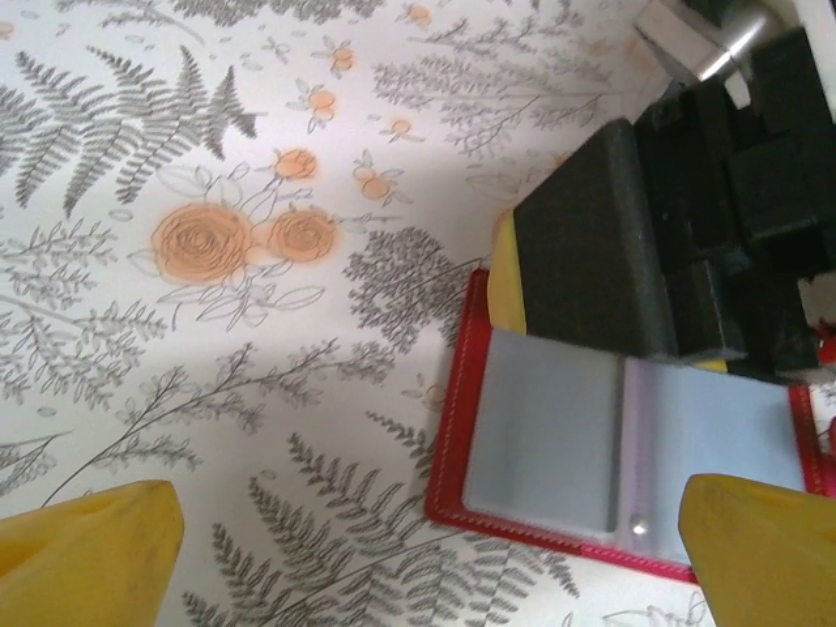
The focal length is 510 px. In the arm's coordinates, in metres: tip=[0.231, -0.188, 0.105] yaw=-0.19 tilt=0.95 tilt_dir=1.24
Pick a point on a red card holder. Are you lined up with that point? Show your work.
Red card holder: at (446, 490)
Where the gripper would land if lowered vertically: (382, 537)
Offset right in the image: about 0.022 m
Offset up in the image: about 0.016 m
Image right, in the arm's axes = (cos(yaw), sin(yaw)) = (cos(-0.19), sin(-0.19)) = (0.982, -0.189)
Image up, in the arm's axes = (-sin(yaw), cos(yaw)) = (0.189, 0.982)
Move = offset right * image right + offset up * image up = 0.022 * (0.982, -0.189) + 0.016 * (0.189, 0.982) = (0.025, 0.012) m
Goal = tip + move = (0.231, -0.188) + (0.025, 0.012) = (0.256, -0.176) m
Distance to move = sqrt(0.025^2 + 0.012^2) = 0.028 m
Lined up (within 0.02 m)? 0.028 >= 0.02, so no
